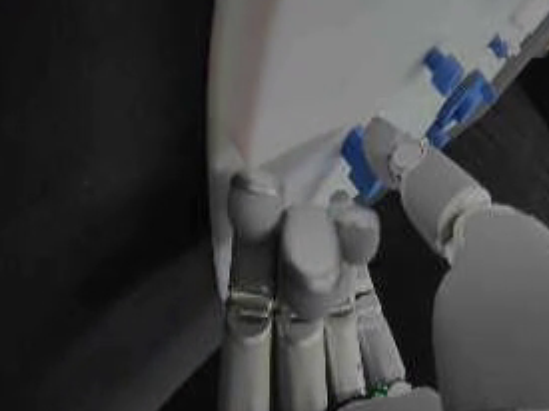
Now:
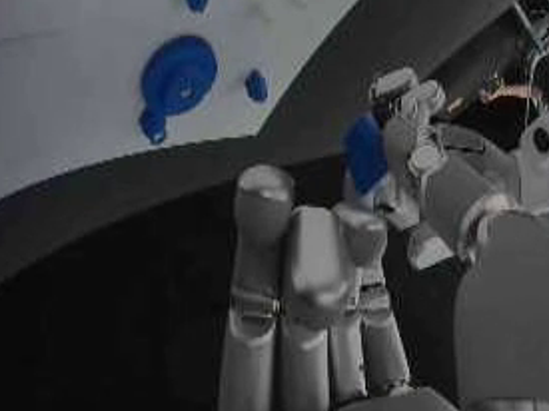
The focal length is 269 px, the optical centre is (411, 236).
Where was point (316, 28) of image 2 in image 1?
[521, 40]
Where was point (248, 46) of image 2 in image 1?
[491, 65]
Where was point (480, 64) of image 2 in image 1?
out of view
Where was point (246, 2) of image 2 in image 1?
[506, 40]
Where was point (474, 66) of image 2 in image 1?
out of view
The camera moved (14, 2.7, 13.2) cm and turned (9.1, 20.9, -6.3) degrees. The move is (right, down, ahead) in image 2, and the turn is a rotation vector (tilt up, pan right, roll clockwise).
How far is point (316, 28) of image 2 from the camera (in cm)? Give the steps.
Same point in image 1: (521, 40)
Lens distortion: too large to triangulate
Estimated depth: about 23.9 cm
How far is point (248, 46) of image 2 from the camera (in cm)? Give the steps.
Same point in image 1: (491, 65)
Lens distortion: too large to triangulate
Estimated depth: about 19.0 cm
